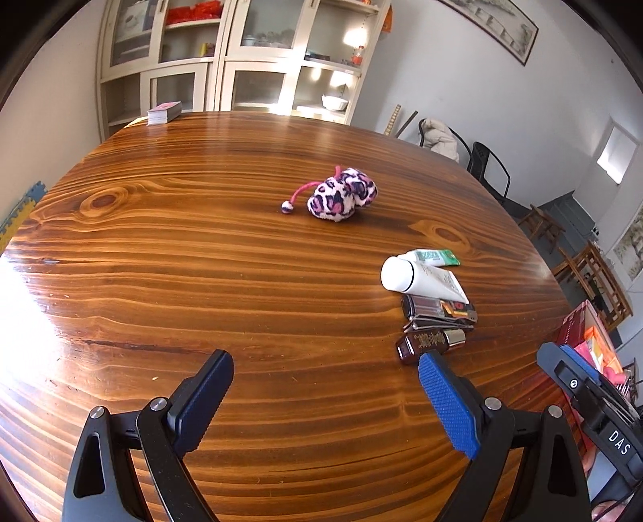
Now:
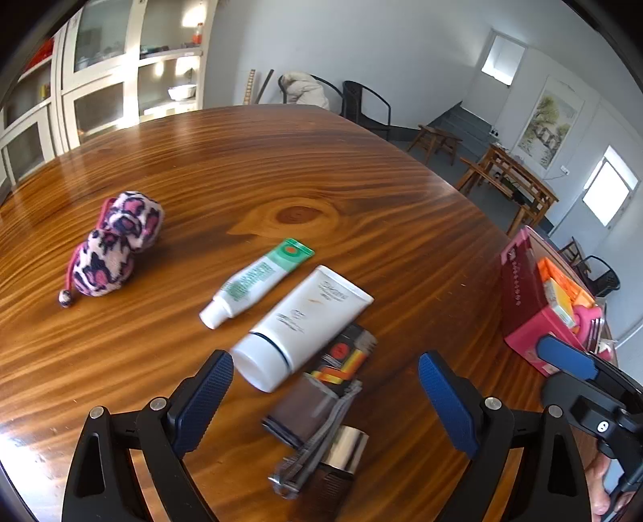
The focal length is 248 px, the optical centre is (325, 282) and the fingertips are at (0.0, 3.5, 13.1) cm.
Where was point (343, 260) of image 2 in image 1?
[469, 270]
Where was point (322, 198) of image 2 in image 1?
[461, 232]
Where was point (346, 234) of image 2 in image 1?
[473, 258]
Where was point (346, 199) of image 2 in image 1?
[475, 239]
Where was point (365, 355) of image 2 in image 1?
[468, 318]
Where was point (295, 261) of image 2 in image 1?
[451, 262]
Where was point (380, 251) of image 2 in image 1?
[489, 276]
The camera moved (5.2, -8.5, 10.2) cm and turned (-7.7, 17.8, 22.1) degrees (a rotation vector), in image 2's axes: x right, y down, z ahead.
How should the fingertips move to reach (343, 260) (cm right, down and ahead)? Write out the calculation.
Match in image 1: (469, 270)
Lens distortion: too large to triangulate
Depth ≈ 19.9 cm
Right of the camera = (x - centre x) * depth / focal length = (343 - 325) * 19.9 / 248 = 1.4 cm
Down from the camera = (y - centre y) * depth / focal length = (260 - 282) * 19.9 / 248 = -1.8 cm
From the fingertips = (right, down, depth) - fingertips = (1.4, -1.8, 19.9) - (0.0, 3.5, 13.1) = (1.4, -5.3, 6.8) cm
Would closing now pinch that exact spot? no
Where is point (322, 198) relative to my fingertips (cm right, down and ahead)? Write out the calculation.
Match in image 1: (461, 232)
Lens distortion: too large to triangulate
Depth ≈ 25.0 cm
Right of the camera ≈ -0.3 cm
Down from the camera ≈ -8.9 cm
From the fingertips = (right, down, depth) - fingertips = (-0.3, -8.9, 25.0) - (0.0, 3.5, 13.1) = (-0.3, -12.4, 11.9) cm
Would closing now pinch that exact spot? no
